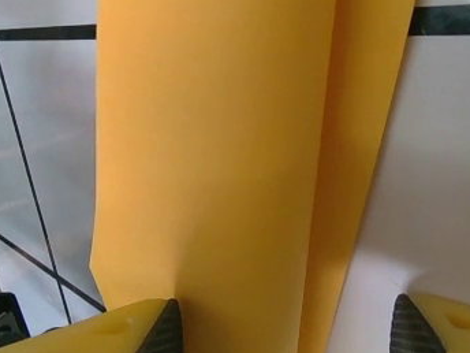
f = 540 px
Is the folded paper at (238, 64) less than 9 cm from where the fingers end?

yes

